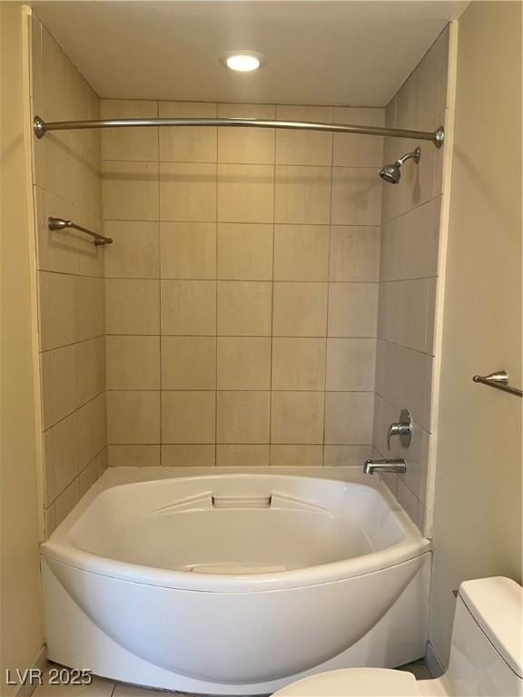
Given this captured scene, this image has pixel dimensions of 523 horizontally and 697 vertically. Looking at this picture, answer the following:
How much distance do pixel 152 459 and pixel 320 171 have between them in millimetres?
1626

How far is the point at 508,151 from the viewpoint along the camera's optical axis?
1.33 metres

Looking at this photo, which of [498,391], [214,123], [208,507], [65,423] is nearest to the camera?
[498,391]

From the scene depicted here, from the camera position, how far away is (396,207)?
2.21 meters

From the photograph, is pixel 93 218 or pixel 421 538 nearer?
pixel 421 538

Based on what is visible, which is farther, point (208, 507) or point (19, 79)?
point (208, 507)

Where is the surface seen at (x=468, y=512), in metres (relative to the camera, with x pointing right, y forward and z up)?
(0.63, 1.55, -0.50)

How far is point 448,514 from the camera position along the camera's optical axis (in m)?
1.68

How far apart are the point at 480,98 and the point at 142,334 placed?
170cm

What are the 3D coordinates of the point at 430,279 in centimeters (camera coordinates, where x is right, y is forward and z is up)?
(60, 180, 24)

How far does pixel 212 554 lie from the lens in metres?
2.33

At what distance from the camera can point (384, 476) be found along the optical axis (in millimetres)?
2330

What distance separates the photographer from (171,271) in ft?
8.01

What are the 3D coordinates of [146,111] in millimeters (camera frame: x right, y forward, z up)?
(-535, 2365, 1106)

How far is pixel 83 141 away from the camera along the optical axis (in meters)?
2.12

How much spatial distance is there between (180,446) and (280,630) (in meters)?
1.10

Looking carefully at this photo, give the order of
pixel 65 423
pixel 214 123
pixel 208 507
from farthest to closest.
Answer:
1. pixel 208 507
2. pixel 65 423
3. pixel 214 123

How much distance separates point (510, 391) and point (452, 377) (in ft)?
1.38

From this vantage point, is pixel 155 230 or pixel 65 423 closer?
pixel 65 423

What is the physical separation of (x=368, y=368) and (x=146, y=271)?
1.18 m

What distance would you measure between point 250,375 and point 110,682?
4.46 feet

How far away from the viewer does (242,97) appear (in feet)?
7.57

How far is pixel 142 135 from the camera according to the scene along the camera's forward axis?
93.0 inches
